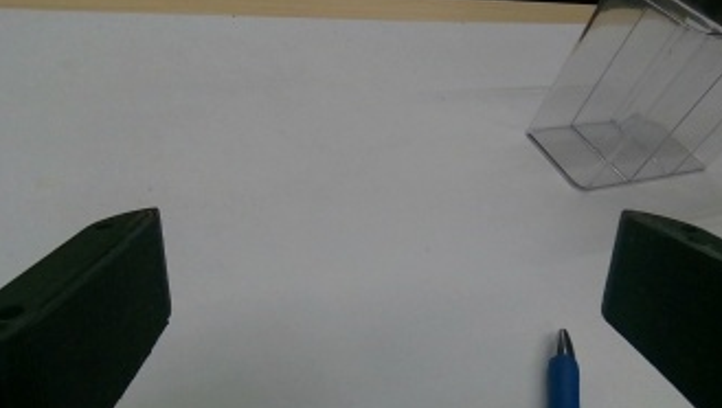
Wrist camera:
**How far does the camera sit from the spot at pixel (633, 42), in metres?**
0.247

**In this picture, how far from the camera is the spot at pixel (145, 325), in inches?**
3.2

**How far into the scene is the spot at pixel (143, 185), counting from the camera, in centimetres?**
22.2

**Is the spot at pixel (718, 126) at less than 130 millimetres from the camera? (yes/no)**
no

